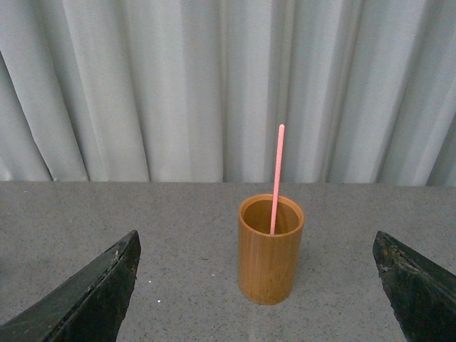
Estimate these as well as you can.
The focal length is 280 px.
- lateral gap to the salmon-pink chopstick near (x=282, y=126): 6.3 centimeters to the right
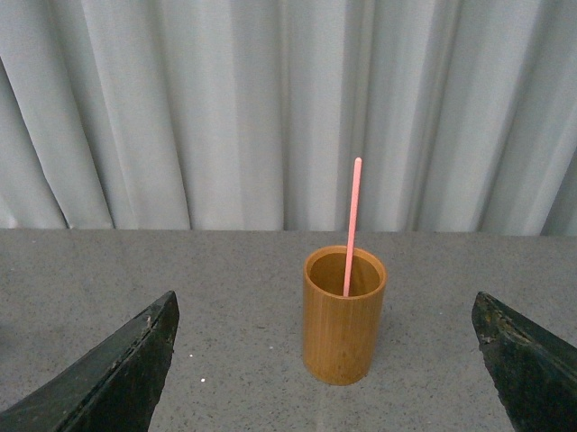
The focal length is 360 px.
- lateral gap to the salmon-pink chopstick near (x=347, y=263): 5.3 centimeters to the right
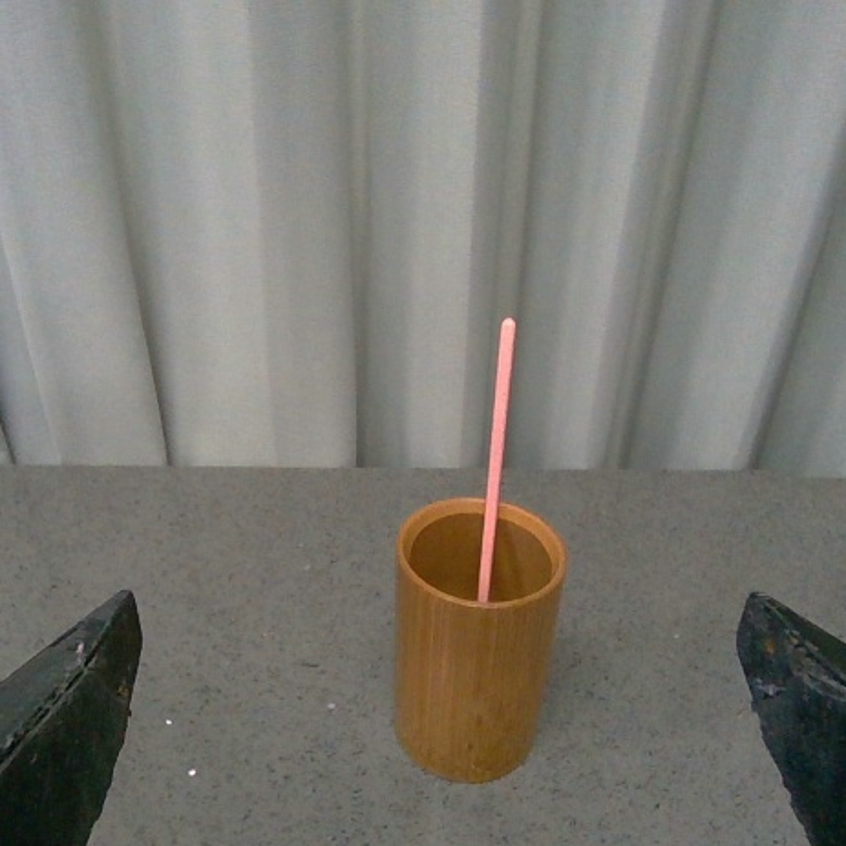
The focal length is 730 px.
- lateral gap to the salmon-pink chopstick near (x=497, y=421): 5.9 centimeters to the right
